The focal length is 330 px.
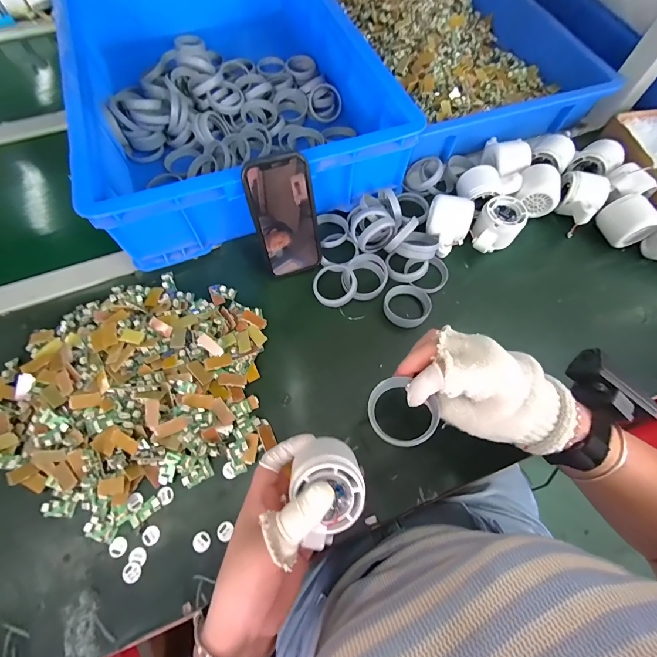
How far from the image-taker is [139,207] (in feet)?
1.243

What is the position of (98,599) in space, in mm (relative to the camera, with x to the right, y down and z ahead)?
(-223, 262, 324)

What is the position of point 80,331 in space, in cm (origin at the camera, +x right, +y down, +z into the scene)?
(-31.4, 0.4, 42.3)

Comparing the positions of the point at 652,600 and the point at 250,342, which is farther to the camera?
the point at 250,342

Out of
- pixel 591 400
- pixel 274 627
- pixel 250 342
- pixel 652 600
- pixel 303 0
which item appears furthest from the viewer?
pixel 303 0

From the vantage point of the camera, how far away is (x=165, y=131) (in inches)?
21.60

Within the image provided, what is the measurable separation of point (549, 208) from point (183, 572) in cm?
64.4

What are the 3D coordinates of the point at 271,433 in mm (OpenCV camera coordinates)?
(-63, 117, 373)

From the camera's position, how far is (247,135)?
54.5cm

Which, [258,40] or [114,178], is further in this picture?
[258,40]

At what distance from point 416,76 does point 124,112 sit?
0.495 meters

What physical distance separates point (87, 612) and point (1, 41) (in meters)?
1.187

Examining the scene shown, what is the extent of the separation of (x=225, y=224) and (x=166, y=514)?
1.202 ft

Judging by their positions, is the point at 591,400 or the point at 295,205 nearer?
the point at 591,400

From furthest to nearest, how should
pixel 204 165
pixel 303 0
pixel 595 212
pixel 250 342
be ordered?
1. pixel 303 0
2. pixel 204 165
3. pixel 595 212
4. pixel 250 342

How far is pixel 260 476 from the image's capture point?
29.5 centimetres

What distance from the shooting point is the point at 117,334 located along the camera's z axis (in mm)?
403

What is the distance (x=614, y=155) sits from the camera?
1.659 feet

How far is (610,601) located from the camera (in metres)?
0.198

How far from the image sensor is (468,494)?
1.597 feet

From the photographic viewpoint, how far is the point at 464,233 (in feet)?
1.504

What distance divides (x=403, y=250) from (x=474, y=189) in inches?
5.61

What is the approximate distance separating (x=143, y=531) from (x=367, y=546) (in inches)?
10.43
